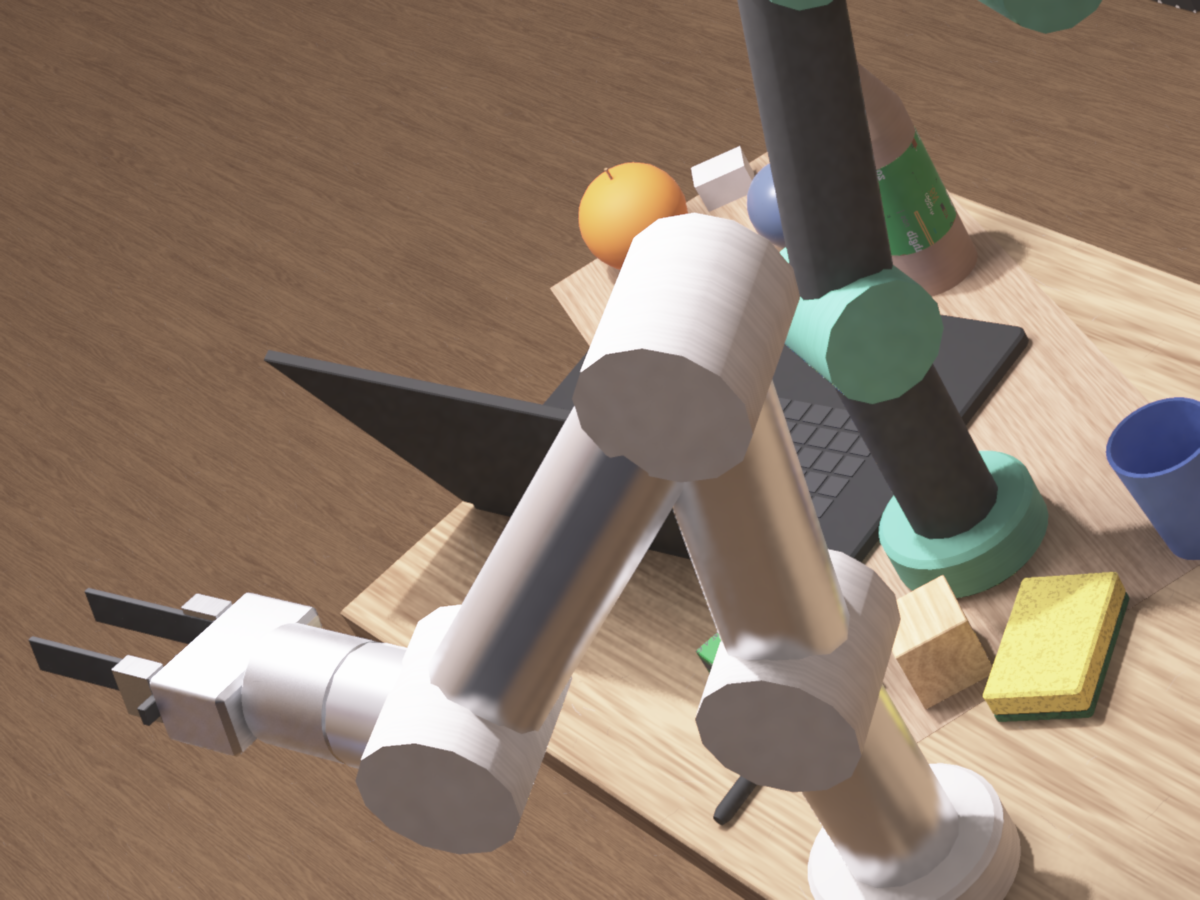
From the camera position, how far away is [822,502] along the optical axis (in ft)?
7.338

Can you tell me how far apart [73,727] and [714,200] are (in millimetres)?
1663

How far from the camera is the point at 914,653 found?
2.042 meters

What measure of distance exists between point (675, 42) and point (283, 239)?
1.935 ft

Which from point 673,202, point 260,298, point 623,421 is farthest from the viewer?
point 260,298

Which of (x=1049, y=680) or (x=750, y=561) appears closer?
(x=750, y=561)

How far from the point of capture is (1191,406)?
6.686 ft

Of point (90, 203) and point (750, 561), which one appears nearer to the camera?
point (750, 561)

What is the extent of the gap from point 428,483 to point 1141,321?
186.5cm

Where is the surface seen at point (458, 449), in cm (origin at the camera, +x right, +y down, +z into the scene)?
(-9.4, 0.0, 227.5)

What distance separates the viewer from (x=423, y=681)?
71.44 inches

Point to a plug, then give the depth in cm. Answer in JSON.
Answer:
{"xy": [733, 800], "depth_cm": 207.2}

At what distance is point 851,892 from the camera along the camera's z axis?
1.934m

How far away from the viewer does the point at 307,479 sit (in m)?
4.143

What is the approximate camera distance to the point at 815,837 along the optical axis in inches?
79.98

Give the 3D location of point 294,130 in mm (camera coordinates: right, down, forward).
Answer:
(-429, -449, 4797)

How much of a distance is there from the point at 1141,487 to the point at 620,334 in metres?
0.477

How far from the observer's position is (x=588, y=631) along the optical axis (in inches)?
69.90
